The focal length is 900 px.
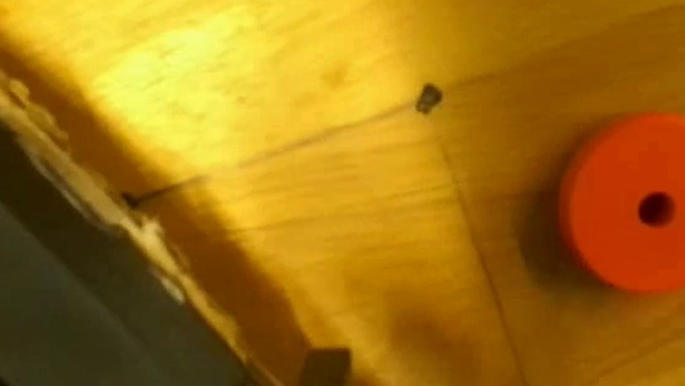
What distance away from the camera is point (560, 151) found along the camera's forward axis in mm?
185

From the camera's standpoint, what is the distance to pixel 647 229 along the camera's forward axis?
17.4cm

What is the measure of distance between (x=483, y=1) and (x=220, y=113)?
0.058 metres

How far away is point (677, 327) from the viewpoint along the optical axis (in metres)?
0.191

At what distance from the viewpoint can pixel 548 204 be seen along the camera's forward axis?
187 mm

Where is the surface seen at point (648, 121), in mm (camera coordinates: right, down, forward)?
(58, -14, 168)

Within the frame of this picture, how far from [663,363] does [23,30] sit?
0.496ft

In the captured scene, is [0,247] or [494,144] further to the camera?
[494,144]

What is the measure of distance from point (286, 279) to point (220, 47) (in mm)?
50

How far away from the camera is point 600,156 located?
17.1 centimetres

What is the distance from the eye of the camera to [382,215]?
0.191 m

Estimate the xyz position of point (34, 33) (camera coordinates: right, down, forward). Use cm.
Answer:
(-6.0, -3.1, 18.9)

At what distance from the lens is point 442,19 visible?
182mm

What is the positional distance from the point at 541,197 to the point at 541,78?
25mm

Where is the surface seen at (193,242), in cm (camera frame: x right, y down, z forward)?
(-3.1, 1.1, 19.5)

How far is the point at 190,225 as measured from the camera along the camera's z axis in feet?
0.637

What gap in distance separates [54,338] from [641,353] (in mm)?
121

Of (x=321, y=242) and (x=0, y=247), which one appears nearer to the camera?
(x=0, y=247)

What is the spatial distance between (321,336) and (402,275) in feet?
0.074

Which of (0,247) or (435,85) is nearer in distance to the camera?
(0,247)

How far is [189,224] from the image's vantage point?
7.64 inches
